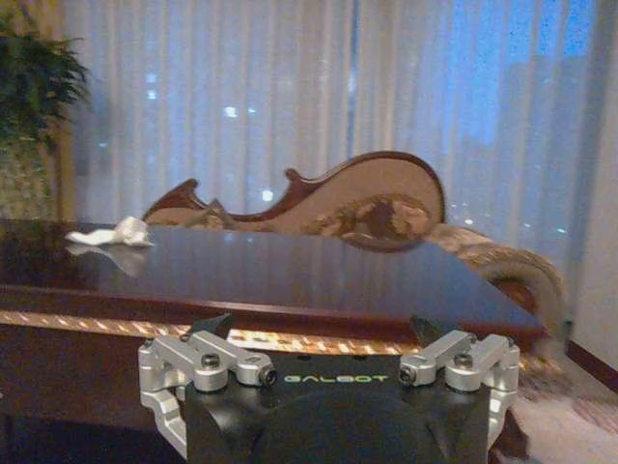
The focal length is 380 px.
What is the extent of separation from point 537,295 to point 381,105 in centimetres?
181.3

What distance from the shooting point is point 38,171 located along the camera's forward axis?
7.021 feet

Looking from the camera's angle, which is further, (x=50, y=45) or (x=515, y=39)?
(x=515, y=39)

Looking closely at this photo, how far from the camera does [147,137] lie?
9.043 ft

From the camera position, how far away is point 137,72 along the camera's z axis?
269.4 centimetres

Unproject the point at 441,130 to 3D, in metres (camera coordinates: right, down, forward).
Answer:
(0.927, -0.696, 2.545)

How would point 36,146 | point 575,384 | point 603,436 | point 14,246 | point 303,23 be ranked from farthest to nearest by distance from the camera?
point 303,23 > point 36,146 > point 575,384 > point 603,436 > point 14,246

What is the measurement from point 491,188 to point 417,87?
0.84 m

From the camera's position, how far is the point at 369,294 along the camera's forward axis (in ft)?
1.32

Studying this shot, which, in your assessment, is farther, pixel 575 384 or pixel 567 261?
pixel 567 261

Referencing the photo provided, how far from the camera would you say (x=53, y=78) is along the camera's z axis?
2.06 meters

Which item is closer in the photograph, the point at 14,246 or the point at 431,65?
the point at 14,246

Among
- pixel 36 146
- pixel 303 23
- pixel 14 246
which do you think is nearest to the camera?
pixel 14 246

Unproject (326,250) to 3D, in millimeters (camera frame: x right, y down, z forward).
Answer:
(37, 28, 628)

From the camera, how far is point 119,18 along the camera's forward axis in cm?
265.3

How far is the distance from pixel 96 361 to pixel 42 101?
2.12m

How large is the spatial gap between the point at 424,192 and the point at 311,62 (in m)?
1.27

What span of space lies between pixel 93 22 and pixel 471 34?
2.62m

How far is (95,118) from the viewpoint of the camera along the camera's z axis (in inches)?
108.79

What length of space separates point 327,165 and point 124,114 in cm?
153.9

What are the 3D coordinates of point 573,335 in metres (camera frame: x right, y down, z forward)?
(1.479, 0.562, 2.060)

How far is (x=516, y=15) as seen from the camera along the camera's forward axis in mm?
2421

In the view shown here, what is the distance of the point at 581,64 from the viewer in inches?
94.33
